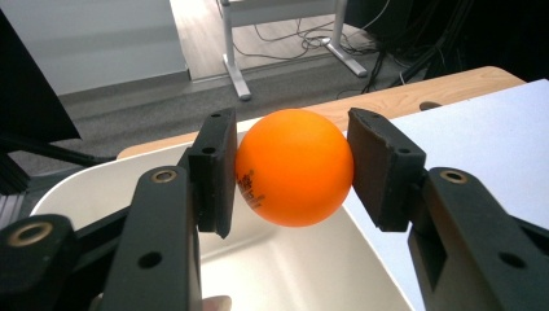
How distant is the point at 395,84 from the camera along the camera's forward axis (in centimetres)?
160.1

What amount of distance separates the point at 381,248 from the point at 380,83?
1.677 m

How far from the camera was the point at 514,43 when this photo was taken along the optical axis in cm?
124.7

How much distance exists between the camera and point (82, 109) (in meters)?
1.547

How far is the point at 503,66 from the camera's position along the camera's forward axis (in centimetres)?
131.2

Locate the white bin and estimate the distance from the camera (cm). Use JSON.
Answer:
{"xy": [97, 182], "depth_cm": 20.4}

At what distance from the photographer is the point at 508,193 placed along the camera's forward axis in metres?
0.363

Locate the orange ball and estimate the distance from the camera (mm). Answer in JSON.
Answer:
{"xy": [294, 167], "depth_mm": 96}

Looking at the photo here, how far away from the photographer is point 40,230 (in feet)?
0.198

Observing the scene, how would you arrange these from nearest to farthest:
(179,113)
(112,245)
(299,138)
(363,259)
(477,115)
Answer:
(112,245), (299,138), (363,259), (477,115), (179,113)

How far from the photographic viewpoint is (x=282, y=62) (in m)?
1.957

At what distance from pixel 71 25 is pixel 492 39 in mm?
2020

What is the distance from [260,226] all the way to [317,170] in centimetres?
21.7

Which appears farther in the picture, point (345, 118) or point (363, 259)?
point (345, 118)

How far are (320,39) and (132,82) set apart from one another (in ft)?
4.603

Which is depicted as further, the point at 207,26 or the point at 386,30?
the point at 207,26

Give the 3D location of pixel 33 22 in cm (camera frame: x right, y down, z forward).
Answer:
(-111.5, -61.5, 129.0)

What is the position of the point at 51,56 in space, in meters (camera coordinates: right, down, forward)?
(-1.130, -0.503, 1.410)

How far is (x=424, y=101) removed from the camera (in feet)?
1.770
